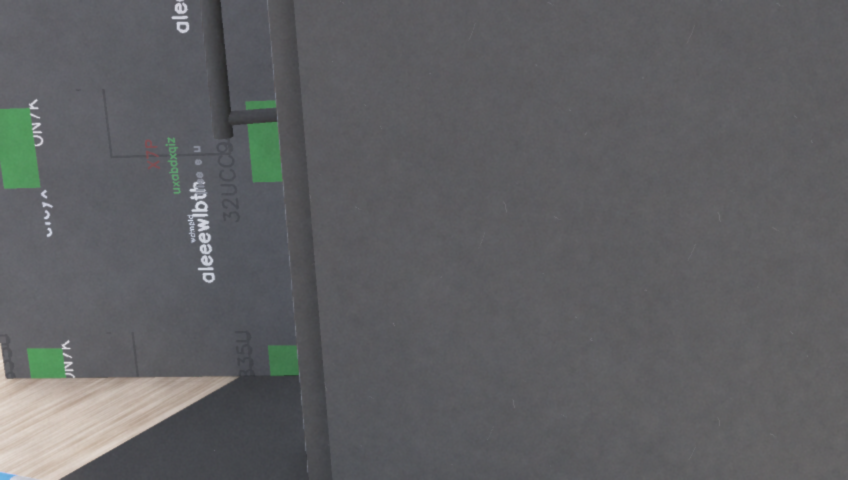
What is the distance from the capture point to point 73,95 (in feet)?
3.292

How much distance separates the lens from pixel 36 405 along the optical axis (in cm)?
103.0

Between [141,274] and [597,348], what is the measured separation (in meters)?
0.424

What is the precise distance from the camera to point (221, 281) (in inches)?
40.66

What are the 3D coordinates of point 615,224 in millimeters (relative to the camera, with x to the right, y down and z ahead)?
(83, -7, 685)

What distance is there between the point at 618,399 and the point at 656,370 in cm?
2.3

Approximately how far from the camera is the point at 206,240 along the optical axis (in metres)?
1.025

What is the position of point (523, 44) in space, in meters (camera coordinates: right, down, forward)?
(0.042, -0.083, 0.674)

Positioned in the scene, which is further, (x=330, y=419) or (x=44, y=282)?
(x=44, y=282)

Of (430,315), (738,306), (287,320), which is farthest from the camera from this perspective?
(287,320)

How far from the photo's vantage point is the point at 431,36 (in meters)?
0.687

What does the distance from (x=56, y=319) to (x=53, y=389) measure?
0.047 m

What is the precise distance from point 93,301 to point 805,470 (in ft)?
1.735

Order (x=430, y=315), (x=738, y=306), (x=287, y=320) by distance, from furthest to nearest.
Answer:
1. (x=287, y=320)
2. (x=430, y=315)
3. (x=738, y=306)

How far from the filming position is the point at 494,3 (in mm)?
673

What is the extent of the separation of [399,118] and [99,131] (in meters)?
0.363

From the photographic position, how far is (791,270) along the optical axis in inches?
26.17

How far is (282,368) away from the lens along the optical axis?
1048 mm

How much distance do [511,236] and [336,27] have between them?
4.77 inches

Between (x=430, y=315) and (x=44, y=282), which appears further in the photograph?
(x=44, y=282)

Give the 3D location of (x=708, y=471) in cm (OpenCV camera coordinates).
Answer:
(12.7, 10.4, 70.6)

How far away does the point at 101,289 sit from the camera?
3.424 ft
